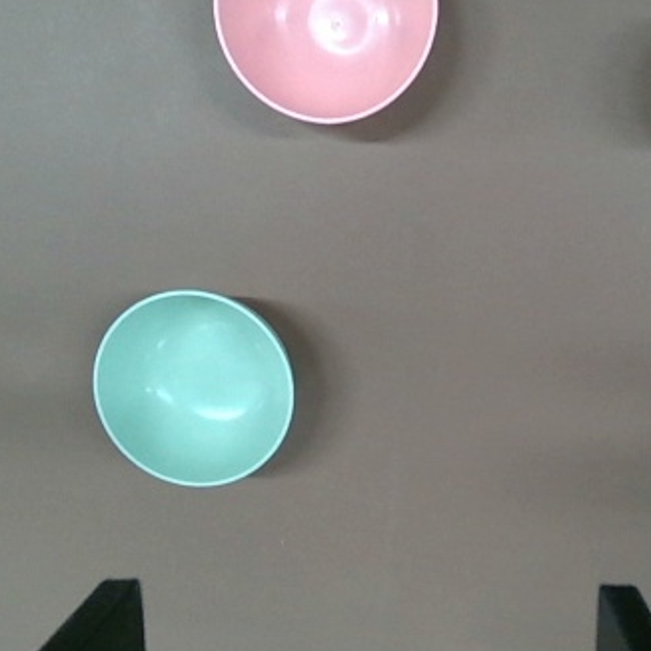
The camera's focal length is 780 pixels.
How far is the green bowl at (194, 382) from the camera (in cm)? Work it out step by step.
True span ≈ 13.4 cm
Edge pixels: (94, 388), (292, 388)
Span in the image = 292 − 94 = 198 px
Depth = focal length × true span ÷ span in the image = 780 × 13.4 ÷ 198 = 52.8 cm
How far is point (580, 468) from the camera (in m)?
0.564
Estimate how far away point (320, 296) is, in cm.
55.0
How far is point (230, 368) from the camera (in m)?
0.560
